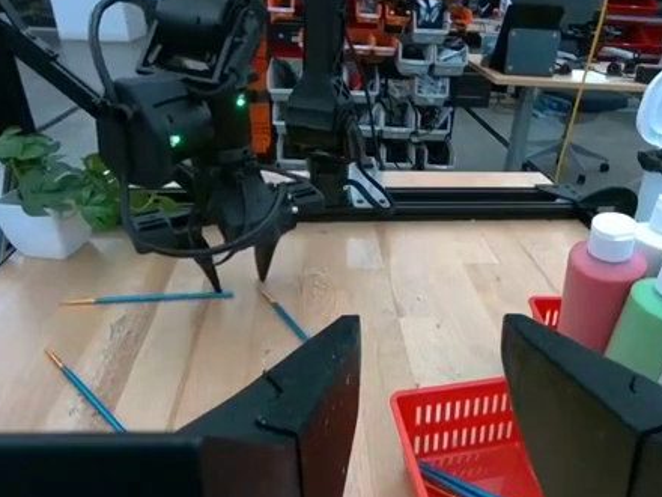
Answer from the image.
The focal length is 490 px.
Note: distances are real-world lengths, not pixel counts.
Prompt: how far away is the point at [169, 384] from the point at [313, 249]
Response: 24.1 cm

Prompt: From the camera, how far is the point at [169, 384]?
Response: 40.4 cm

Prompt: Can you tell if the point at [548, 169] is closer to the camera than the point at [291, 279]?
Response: Nope

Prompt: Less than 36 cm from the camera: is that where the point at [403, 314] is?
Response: Nope

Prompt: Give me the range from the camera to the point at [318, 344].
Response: 8.9 cm

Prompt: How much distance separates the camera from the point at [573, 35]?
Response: 211.2 cm

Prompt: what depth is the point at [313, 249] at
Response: 59.0 cm

